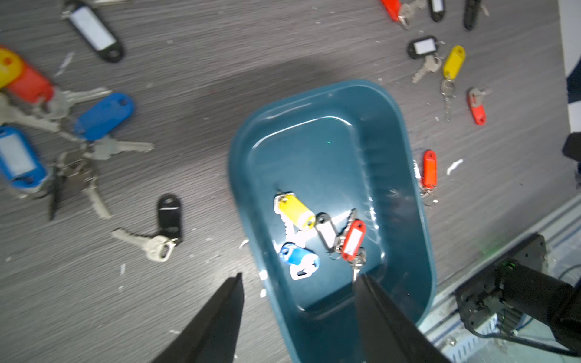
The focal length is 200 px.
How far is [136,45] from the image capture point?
0.18 metres

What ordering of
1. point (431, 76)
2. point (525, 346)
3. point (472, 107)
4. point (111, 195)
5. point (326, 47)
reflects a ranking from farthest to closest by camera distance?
point (525, 346) → point (472, 107) → point (431, 76) → point (326, 47) → point (111, 195)

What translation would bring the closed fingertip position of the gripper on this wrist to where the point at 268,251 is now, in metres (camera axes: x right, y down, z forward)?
(-0.028, 0.025, 0.121)

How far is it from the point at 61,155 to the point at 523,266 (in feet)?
1.90

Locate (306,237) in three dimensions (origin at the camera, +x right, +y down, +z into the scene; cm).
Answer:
(1.3, 6.7, 23.7)

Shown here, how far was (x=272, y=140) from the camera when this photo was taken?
218 mm

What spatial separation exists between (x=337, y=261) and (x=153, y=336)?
0.680ft

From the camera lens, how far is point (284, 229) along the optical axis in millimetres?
229

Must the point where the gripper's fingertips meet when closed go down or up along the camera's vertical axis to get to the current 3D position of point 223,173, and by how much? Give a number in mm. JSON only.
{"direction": "up", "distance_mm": 52}

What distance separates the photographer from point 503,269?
1.034 ft

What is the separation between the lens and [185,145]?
0.20 m

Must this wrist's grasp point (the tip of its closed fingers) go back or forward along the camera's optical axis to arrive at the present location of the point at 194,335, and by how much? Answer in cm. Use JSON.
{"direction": "back", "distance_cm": 3.5}

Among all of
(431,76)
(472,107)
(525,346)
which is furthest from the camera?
(525,346)

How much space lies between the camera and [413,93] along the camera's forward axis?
0.27 meters

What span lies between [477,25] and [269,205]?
37.9 cm

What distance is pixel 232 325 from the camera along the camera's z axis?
8.4cm

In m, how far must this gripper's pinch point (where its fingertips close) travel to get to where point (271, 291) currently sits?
0.08

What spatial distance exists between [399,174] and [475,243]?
0.23 meters

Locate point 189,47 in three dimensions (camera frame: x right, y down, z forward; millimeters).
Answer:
(-100, -115, 193)

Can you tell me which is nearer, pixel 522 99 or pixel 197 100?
pixel 197 100

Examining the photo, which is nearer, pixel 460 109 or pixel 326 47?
pixel 326 47

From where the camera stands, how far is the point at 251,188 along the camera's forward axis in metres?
0.21

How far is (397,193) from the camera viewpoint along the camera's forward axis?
0.22 metres

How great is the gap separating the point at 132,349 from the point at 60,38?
0.886 feet

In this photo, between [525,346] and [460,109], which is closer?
[460,109]

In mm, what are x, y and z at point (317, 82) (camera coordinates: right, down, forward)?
(26, -99, 230)

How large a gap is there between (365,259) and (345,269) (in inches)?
1.18
